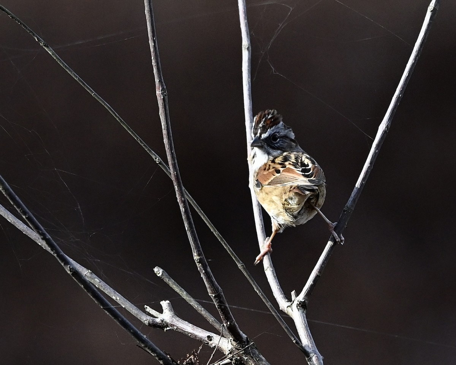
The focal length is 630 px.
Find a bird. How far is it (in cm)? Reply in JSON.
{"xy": [284, 176], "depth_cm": 51.7}
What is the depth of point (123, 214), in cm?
65.9
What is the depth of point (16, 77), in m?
0.632
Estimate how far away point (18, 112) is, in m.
0.630
